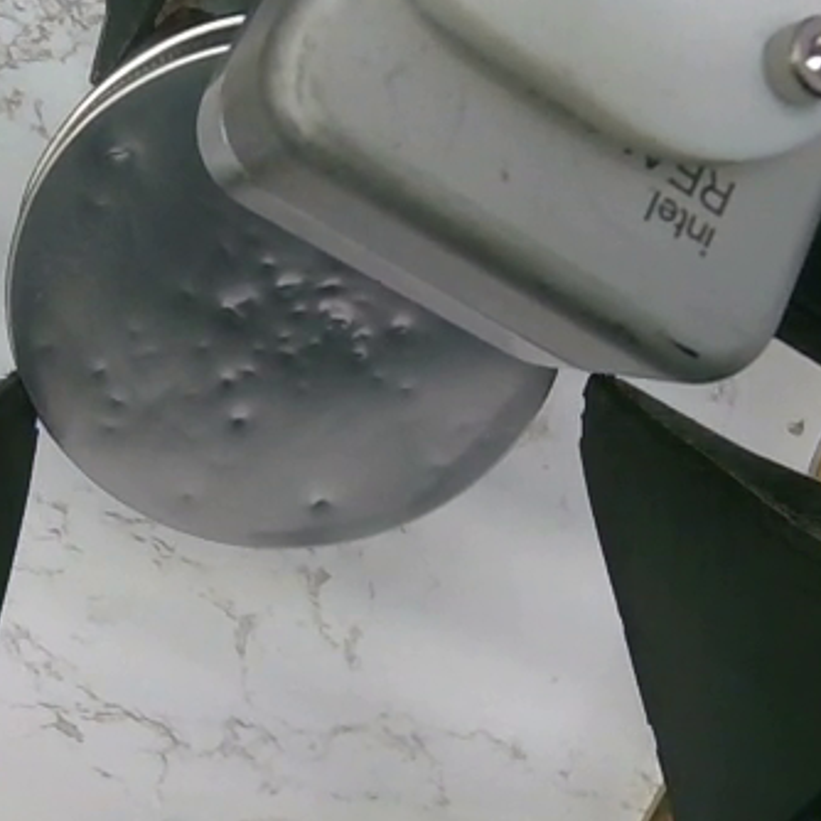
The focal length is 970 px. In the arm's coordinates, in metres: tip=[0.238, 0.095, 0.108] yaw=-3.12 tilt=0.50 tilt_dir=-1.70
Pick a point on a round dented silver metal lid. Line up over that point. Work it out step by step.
Round dented silver metal lid: pixel (259, 396)
Going straight down, the gripper lands at: (305, 416)
Error right in the image ≈ -0.008 m
Error up in the image ≈ 0.004 m
Image right, in the arm's axes = (cos(yaw), sin(yaw)) = (cos(-3.12), sin(-3.12)) = (-1.000, -0.022)
Image up, in the arm's axes = (-sin(yaw), cos(yaw)) = (0.022, -1.000)
Move = error right × image right + error up × image up = -0.008 × (-1.000, -0.022) + 0.004 × (0.022, -1.000) = (0.008, -0.004) m
Target = tip + move = (0.238, 0.095) + (0.008, -0.004) = (0.246, 0.091) m
Length of the move = √(0.008² + (-0.004)²) = 0.009 m
Lined up before moving (within 0.02 m)? 0.009 < 0.02, so yes
